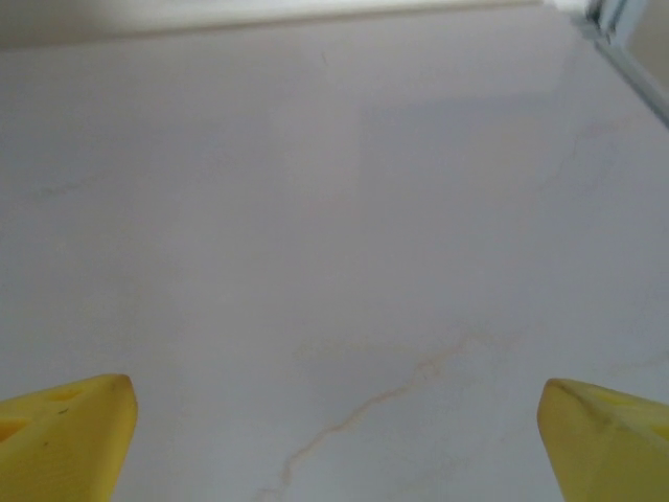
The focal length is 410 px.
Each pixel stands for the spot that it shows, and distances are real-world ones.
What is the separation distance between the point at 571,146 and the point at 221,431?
0.284 m

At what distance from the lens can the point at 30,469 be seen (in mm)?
64

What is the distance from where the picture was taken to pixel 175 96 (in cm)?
35.6

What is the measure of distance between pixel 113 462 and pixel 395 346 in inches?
5.50

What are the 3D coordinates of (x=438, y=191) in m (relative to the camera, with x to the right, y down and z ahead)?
(0.069, -0.038, 0.265)

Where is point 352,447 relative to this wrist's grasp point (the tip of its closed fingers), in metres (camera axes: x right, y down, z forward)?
(0.007, 0.051, 0.082)

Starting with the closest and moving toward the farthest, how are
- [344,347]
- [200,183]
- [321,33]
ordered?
[344,347]
[200,183]
[321,33]

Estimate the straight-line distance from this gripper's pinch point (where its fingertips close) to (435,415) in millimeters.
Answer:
106

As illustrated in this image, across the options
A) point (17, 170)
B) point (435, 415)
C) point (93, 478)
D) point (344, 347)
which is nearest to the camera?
point (93, 478)

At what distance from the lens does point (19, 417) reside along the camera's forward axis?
0.235 feet

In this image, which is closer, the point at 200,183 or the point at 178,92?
the point at 200,183

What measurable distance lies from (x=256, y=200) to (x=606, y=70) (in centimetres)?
31.2

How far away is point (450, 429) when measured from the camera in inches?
6.99

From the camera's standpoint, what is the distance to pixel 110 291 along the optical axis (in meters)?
0.234

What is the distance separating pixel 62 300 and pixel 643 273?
0.322 meters

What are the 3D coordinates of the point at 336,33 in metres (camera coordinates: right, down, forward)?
(0.004, -0.218, 0.411)

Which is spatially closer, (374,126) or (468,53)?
(374,126)

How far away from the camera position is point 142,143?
316mm

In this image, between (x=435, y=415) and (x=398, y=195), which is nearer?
(x=435, y=415)

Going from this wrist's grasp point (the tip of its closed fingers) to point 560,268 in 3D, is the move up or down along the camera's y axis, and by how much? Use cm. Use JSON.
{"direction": "up", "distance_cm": 2.4}

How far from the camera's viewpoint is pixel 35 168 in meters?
0.306

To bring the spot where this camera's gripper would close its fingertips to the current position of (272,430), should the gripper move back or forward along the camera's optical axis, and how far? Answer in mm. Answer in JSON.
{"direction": "forward", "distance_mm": 88}

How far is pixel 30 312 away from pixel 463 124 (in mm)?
307

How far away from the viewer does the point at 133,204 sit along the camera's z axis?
0.276 m

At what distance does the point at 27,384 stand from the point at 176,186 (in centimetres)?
14.5

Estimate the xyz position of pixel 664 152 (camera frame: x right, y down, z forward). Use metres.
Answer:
(0.225, -0.067, 0.276)

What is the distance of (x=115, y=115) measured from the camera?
344mm
